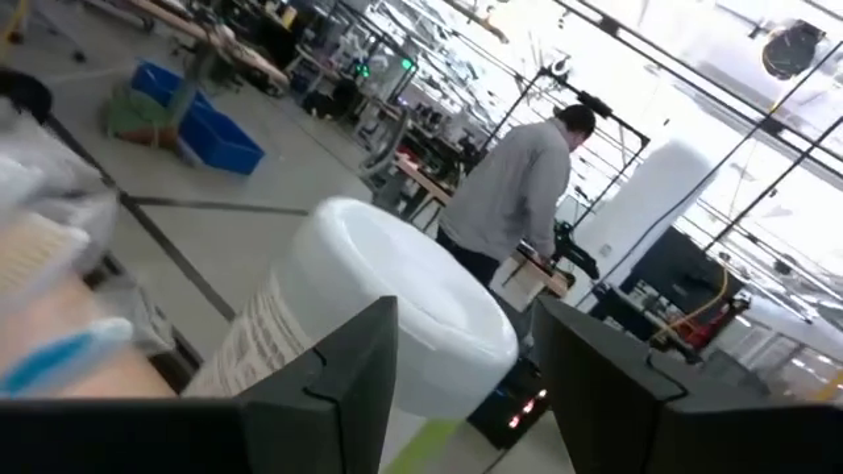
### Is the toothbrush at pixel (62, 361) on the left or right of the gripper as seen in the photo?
Left.

